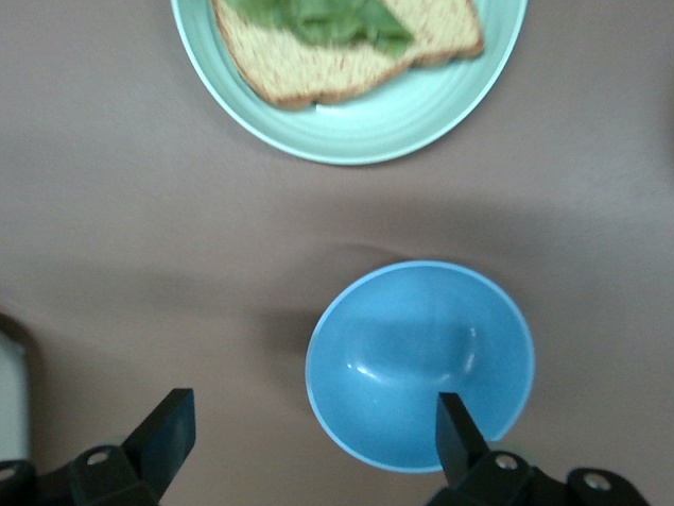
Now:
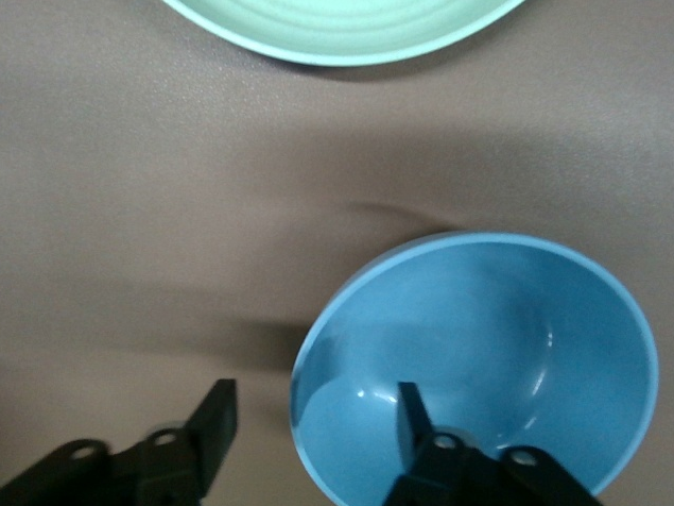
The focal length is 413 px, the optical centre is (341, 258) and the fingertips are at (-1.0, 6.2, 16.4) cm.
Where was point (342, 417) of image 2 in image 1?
[338, 380]
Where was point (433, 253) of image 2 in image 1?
[396, 272]
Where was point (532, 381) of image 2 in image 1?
[464, 362]
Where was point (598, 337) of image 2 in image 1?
[500, 335]
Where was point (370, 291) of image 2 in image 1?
[357, 296]
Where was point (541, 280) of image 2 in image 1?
[466, 294]
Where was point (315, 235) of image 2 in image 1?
[322, 263]
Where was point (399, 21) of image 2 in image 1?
[379, 136]
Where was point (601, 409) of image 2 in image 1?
[503, 382]
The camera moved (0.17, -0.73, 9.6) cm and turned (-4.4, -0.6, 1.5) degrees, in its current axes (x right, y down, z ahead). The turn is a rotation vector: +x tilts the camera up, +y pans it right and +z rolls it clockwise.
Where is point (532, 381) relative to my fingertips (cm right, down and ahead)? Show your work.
Match in image 1: (464, 362)
Lens distortion: small
Without the rotation = (464, 362) rotated by (4.4, 0.6, -1.5) degrees = (469, 326)
Disparity in x = 469 - 532 = -63 px
Pixels from centre = 469 - 341 = 128 px
Depth = (focal length * move right - pixels from centre * move ahead) / disparity = (413 * 0.17 - 128 * 9.6) / (-63) = (70.21 - 1228.8) / (-63) = -1158.59 / (-63) = 18.4 cm
Right of the camera = (x - centre x) * depth / focal length = (532 - 341) * 18.4 / 413 = 8.5 cm
Down from the camera = (y - centre y) * depth / focal length = (381 - 258) * 18.4 / 413 = 5.5 cm
From the fingertips = (right, down, depth) - fingertips = (8.5, 5.5, 18.4) - (-1.0, 6.2, 16.4) = (9.5, -0.7, 2.0) cm
Is that point where the fingertips would close? no
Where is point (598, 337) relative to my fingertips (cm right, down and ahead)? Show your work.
Match in image 1: (500, 335)
Lens distortion: small
Without the rotation = (500, 335) rotated by (4.4, 0.6, -1.5) degrees = (505, 299)
Disparity in x = 505 - 598 = -93 px
Pixels from centre = 505 - 341 = 164 px
Depth = (focal length * move right - pixels from centre * move ahead) / disparity = (413 * 0.17 - 164 * 9.6) / (-93) = (70.21 - 1574.4) / (-93) = -1504.19 / (-93) = 16.2 cm
Right of the camera = (x - centre x) * depth / focal length = (598 - 341) * 16.2 / 413 = 10.1 cm
Down from the camera = (y - centre y) * depth / focal length = (337 - 258) * 16.2 / 413 = 3.1 cm
From the fingertips = (right, down, depth) - fingertips = (10.1, 3.1, 16.2) - (-1.0, 6.2, 16.4) = (11.1, -3.1, -0.2) cm
Is that point where the fingertips would close? no
